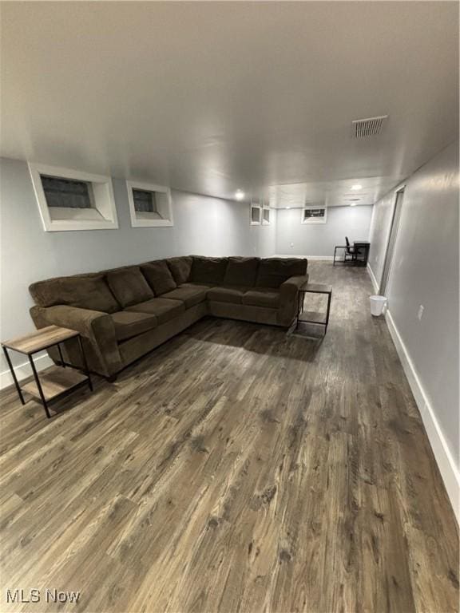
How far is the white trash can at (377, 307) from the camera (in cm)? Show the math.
Opposite edges: (378, 295), (378, 317)
Real span ≈ 34.9 cm
Span in the image = 317 - 295 = 22 px
Focal length ≈ 250 px
Depth = focal length × real span / span in the image = 250 × 34.9 / 22 = 396.6 cm
